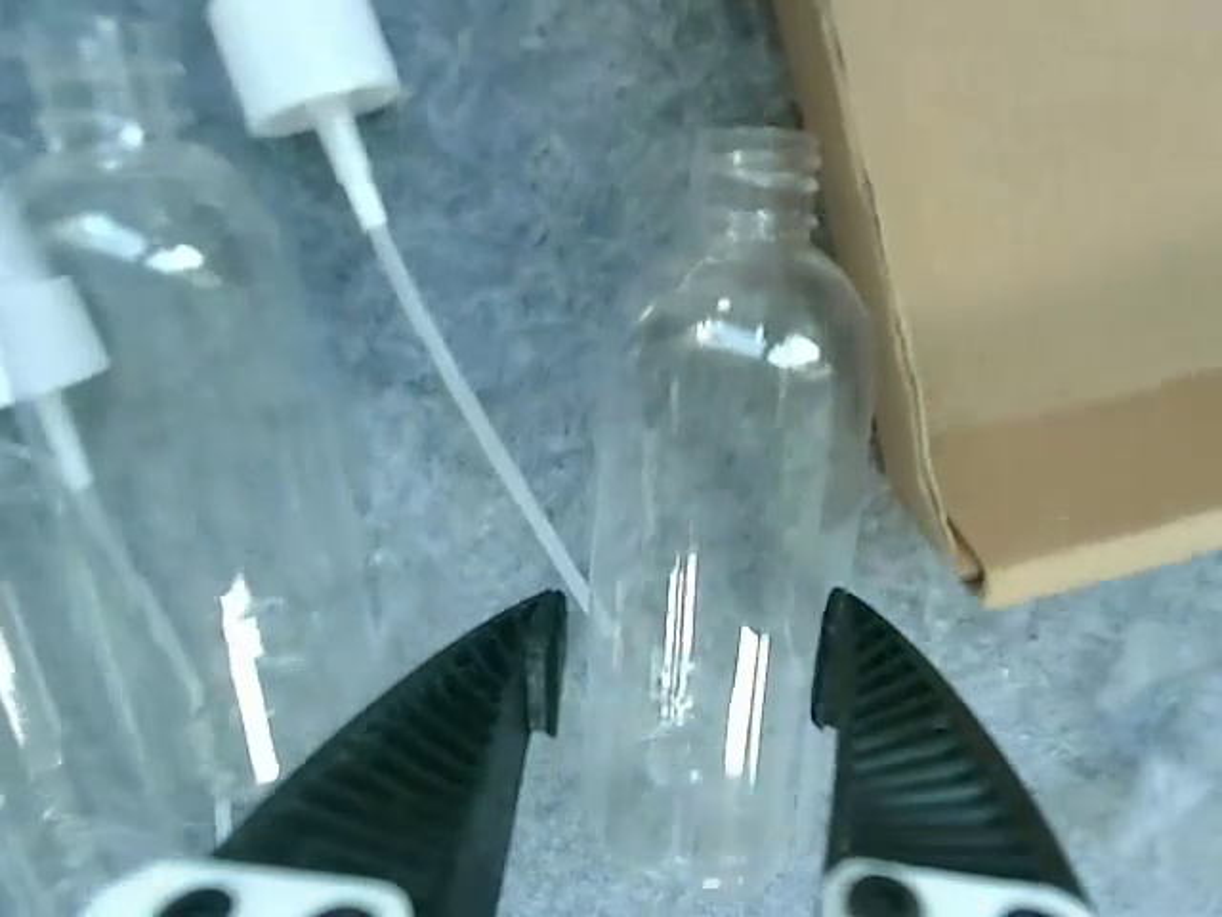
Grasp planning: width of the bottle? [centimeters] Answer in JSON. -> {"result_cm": 5.0}
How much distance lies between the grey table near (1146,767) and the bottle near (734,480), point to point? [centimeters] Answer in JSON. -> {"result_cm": 10.6}
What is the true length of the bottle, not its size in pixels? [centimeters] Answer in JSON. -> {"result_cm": 15.0}
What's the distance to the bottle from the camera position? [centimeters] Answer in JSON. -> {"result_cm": 15.8}
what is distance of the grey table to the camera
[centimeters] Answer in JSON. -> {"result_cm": 17.5}
